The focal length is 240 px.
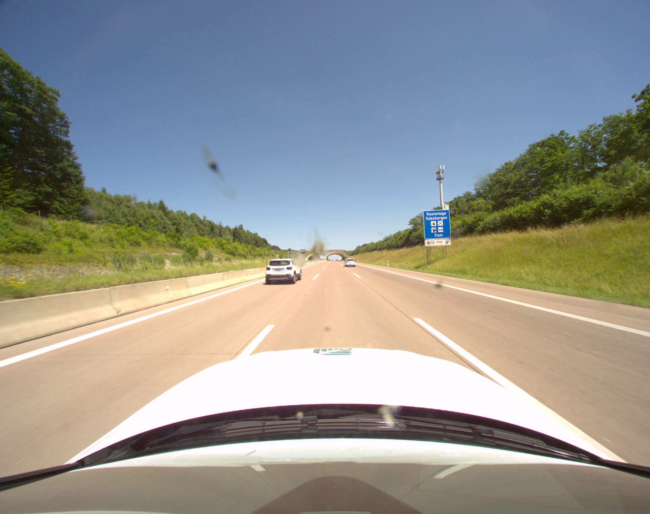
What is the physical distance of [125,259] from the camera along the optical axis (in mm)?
36647

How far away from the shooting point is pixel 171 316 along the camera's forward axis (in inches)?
266

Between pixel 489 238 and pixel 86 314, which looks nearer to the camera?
pixel 86 314

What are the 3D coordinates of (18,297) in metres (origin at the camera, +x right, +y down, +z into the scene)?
(-6.31, 0.83, 4.93)

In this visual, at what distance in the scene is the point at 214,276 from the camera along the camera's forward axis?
1279cm

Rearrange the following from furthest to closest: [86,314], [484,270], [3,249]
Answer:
[3,249], [484,270], [86,314]

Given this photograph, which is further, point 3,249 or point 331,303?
point 3,249

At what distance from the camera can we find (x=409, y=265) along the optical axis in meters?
36.6

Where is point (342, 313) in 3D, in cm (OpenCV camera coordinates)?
(35, 157, 669)

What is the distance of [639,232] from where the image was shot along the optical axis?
42.5 feet

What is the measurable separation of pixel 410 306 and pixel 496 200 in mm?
65616

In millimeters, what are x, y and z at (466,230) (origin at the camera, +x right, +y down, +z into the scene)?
(20228, -3700, 35968)

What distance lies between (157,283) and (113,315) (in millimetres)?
2124

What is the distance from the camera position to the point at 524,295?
918 cm

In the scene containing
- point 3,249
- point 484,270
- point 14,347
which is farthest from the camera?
point 3,249

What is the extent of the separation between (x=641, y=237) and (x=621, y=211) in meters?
6.97

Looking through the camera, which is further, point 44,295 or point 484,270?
point 484,270

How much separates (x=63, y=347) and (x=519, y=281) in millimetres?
16326

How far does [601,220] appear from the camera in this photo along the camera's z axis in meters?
16.4

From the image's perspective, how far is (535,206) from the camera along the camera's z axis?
76.8 ft

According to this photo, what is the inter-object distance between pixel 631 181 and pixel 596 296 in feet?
66.5

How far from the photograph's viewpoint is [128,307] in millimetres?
7223

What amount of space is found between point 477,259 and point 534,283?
463 inches
